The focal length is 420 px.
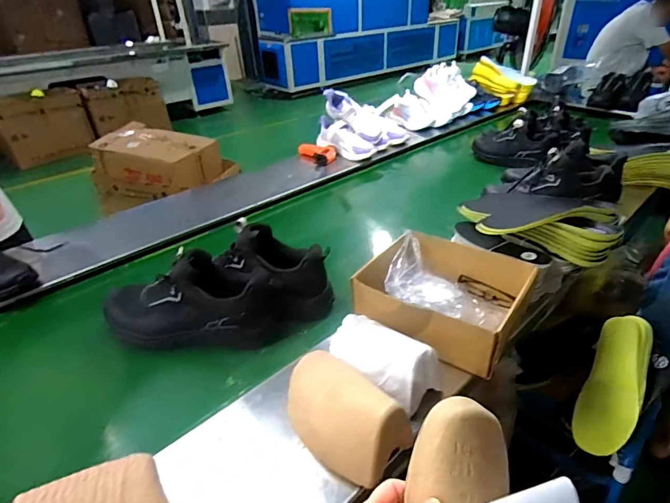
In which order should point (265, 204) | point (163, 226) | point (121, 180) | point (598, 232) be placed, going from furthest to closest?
1. point (121, 180)
2. point (163, 226)
3. point (265, 204)
4. point (598, 232)

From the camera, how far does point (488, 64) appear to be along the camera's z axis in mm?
1926

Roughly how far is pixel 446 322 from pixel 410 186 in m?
1.239

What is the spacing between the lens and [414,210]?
73.13 inches

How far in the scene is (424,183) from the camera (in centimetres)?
179.5

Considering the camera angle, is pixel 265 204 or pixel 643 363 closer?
pixel 643 363

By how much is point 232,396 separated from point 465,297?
44.6cm

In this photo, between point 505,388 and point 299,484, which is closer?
point 299,484

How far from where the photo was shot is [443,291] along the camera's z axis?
74.8cm

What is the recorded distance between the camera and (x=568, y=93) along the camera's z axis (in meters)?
2.077

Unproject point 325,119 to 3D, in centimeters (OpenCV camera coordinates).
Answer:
(-2.8, -46.4, 150.8)

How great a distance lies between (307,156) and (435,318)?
0.980 metres

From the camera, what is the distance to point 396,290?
72.6 cm

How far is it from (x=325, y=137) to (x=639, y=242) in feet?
5.645

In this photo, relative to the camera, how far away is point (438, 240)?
2.721 ft

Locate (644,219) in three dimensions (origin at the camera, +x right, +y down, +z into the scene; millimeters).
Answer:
(1587, -162, 2051)

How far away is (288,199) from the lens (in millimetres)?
1274

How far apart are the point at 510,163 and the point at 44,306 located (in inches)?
54.84

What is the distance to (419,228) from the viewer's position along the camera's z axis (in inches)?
74.49

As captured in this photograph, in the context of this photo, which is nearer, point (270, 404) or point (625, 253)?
point (270, 404)

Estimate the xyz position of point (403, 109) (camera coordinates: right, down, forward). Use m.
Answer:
(0.286, -0.579, 1.725)

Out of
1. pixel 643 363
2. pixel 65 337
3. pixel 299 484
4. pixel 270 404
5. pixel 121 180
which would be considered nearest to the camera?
pixel 299 484

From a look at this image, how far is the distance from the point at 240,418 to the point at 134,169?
153.3 cm
